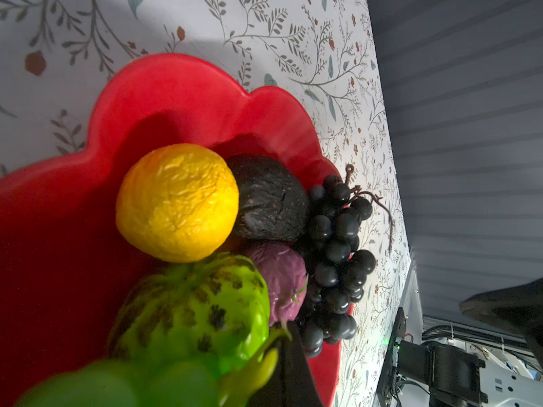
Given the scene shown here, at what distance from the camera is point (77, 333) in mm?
107

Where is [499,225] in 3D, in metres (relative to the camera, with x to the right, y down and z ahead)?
(0.550, 0.049, 0.522)

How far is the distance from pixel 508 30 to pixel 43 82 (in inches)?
25.51

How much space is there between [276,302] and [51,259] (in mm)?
109

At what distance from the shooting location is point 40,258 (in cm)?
8.7

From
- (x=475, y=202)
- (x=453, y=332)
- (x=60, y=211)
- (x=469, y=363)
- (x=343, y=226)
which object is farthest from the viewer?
(x=453, y=332)

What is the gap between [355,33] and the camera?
1.295 feet

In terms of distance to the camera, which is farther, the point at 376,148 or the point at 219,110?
the point at 376,148

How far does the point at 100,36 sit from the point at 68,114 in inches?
1.79

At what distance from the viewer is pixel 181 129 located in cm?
12.7

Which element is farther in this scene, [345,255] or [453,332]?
[453,332]

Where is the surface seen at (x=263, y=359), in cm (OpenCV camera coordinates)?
(-0.2, 4.7, 7.3)

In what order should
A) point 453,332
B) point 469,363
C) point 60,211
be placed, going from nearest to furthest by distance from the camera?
point 60,211, point 469,363, point 453,332

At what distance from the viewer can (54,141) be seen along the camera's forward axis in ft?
0.370

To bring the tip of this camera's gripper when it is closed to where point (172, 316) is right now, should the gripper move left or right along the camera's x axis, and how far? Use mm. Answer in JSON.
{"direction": "left", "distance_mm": 43}

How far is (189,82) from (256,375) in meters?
0.117

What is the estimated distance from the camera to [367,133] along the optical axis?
1.378 feet

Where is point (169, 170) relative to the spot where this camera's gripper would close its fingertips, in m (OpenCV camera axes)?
(-0.046, -0.064, 0.003)

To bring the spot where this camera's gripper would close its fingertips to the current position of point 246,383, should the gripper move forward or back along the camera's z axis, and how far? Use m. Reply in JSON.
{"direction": "back", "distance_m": 0.025}

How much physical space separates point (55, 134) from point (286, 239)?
0.136 m

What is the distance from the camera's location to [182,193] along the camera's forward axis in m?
0.096

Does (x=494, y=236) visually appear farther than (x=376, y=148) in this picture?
Yes

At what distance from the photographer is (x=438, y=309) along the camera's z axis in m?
0.716

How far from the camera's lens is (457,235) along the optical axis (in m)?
0.587

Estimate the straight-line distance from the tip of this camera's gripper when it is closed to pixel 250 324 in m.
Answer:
0.014

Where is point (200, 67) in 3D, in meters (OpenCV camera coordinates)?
(-0.034, -0.062, 0.113)

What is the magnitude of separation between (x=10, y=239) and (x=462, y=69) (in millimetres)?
657
